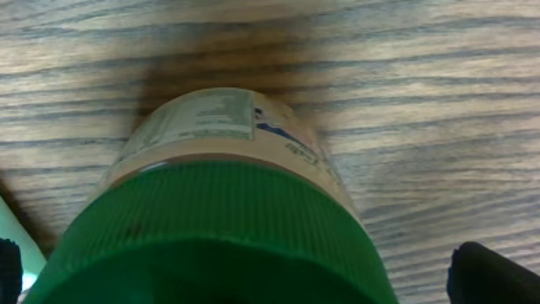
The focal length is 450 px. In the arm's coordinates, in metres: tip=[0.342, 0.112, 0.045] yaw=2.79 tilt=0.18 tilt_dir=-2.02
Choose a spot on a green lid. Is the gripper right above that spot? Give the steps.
Green lid: pixel (214, 258)
Where the gripper would land: (233, 166)
Gap right in the image ≈ -0.003 m
Gap up in the image ≈ 0.025 m (as if seen from straight overhead; perspective puts the point's pixel below the landing spot)
Image right, in the arm's axes = (cos(yaw), sin(yaw)) = (cos(2.79), sin(2.79)) = (-0.939, 0.344)
Image up, in the arm's axes = (-sin(yaw), cos(yaw)) = (-0.344, -0.939)
Move = gap right * image right + gap up * image up = -0.003 * (-0.939, 0.344) + 0.025 * (-0.344, -0.939) = (-0.006, -0.025) m
New position = tip + move = (0.342, 0.112) + (-0.006, -0.025) = (0.336, 0.087) m
Length of the move = sqrt((-0.006)^2 + (-0.025)^2) = 0.026 m
Lined up (within 0.02 m)? 0.026 >= 0.02, so no
